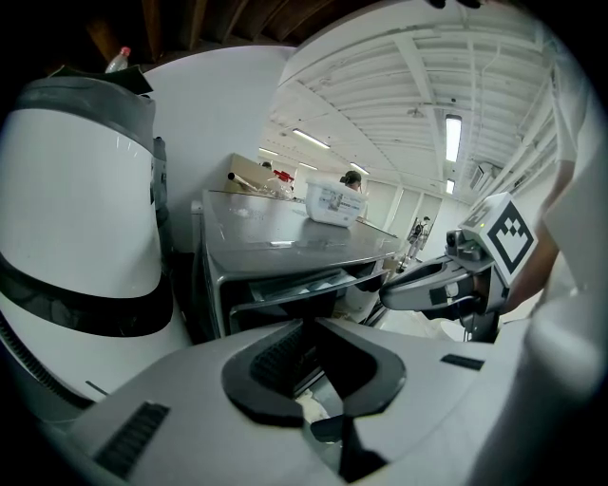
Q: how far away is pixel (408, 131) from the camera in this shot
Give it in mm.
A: I'd estimate 1846 mm.
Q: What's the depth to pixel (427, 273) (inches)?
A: Roughly 6.0 in.
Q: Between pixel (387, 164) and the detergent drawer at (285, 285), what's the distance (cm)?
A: Somewhere around 490.4 cm.
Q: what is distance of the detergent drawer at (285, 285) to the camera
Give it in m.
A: I'd estimate 0.125 m.
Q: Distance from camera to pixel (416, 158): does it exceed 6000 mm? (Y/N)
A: N
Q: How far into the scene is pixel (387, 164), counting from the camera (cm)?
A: I'd estimate 361.8 cm.
